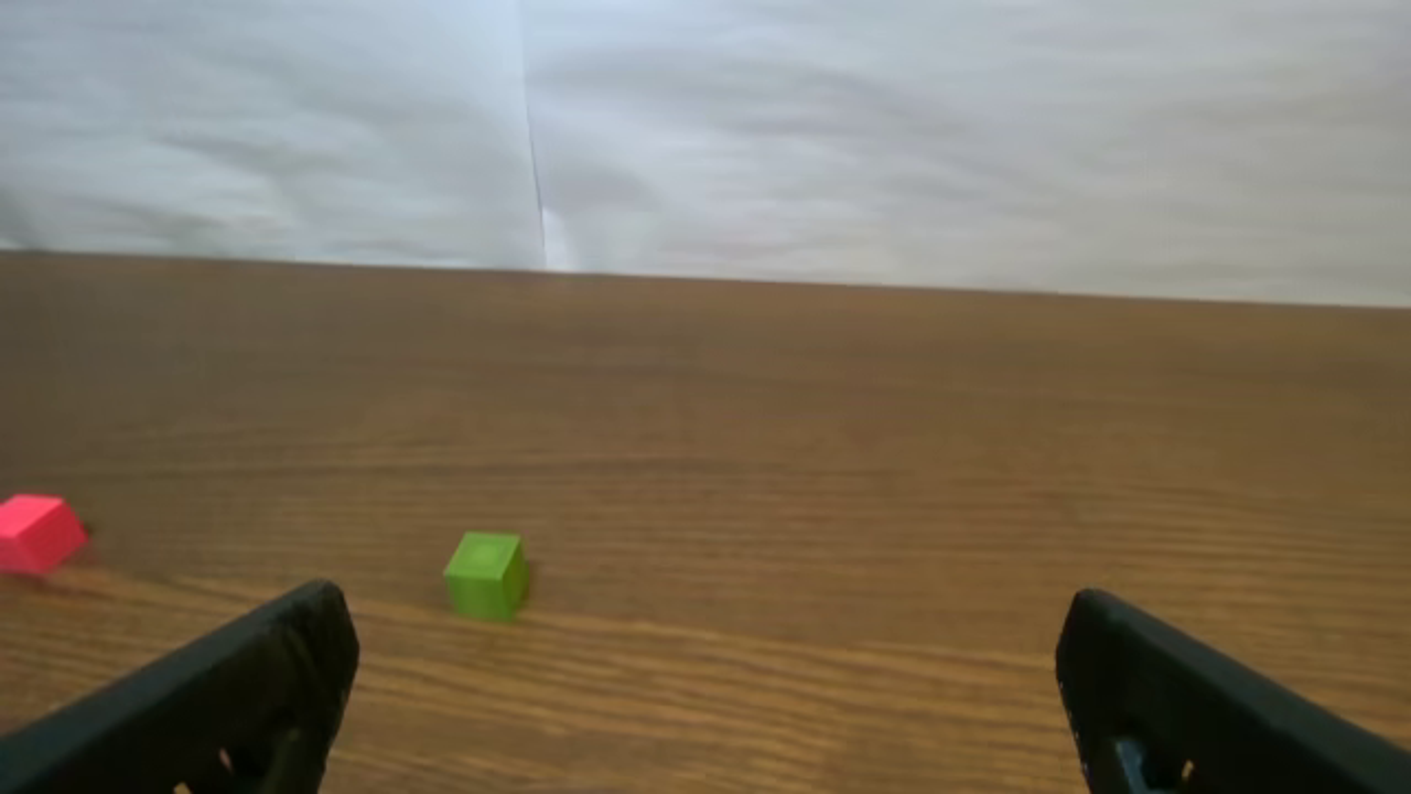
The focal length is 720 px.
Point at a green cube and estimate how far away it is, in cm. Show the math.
Position in the image: (488, 576)
Edge pixels: (487, 532), (487, 618)
Apparent size = 618 − 532 = 86 px
Actual size ≈ 3.7 cm
Depth = focal length × actual size / apparent size = 720 × 3.7 / 86 = 31.0 cm
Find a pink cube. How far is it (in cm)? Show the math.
Position in the image: (36, 532)
Edge pixels: (44, 495), (44, 574)
Apparent size = 574 − 495 = 79 px
Actual size ≈ 3.8 cm
Depth = focal length × actual size / apparent size = 720 × 3.8 / 79 = 34.6 cm
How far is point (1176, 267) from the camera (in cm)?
59.5
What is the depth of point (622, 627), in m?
0.32
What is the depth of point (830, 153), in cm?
57.9
